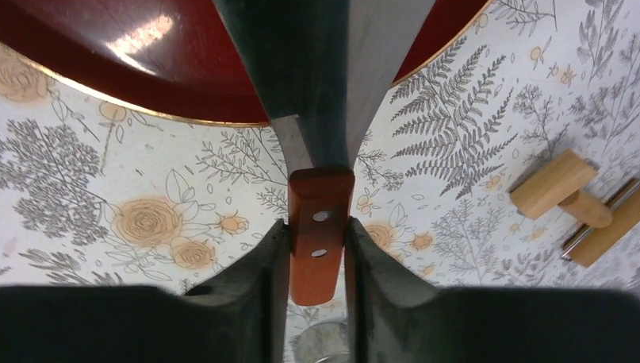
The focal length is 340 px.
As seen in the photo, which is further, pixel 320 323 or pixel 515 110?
pixel 320 323

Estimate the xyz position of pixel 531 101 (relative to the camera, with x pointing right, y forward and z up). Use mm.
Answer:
(163, 262, 62)

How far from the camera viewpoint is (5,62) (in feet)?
0.520

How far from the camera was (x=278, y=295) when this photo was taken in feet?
0.329

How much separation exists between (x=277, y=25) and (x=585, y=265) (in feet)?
1.434

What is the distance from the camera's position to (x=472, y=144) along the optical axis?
0.269m

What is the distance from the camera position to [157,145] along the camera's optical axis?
7.85 inches

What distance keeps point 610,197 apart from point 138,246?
45.6cm

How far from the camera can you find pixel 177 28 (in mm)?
168

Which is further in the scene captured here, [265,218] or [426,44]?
[265,218]

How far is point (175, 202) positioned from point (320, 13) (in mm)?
177

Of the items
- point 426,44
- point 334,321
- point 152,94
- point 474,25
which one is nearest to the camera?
point 152,94

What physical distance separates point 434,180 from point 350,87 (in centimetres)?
20.1

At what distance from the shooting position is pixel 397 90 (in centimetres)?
22.4

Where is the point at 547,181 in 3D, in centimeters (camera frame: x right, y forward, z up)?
(18.8, 28.2, 0.0)

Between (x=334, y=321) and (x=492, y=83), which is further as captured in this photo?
(x=334, y=321)

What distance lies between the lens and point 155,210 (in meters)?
0.221

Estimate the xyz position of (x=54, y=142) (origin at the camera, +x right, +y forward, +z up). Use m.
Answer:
(-0.143, 0.182, 0.021)

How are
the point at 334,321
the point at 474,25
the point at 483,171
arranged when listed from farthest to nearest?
the point at 334,321, the point at 483,171, the point at 474,25

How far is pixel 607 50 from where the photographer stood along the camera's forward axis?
257 mm

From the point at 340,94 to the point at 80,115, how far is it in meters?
0.156

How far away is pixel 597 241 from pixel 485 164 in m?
0.190

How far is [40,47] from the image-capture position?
144 mm
